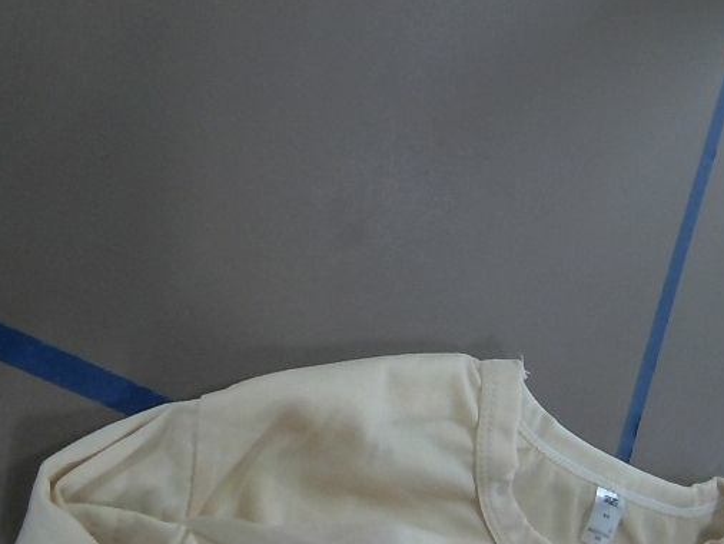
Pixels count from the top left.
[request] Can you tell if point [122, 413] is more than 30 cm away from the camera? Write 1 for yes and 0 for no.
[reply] 0
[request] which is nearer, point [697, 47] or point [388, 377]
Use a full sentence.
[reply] The nearer to the camera, of point [697, 47] and point [388, 377], is point [388, 377].
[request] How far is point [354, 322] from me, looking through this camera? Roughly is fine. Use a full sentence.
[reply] In this image, the depth of point [354, 322] is roughly 25 cm.
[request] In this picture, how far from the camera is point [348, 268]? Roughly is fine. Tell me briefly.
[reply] The picture puts point [348, 268] at a depth of 25 cm.
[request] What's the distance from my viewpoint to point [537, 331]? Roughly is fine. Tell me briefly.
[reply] Point [537, 331] sits 29 cm from the camera.
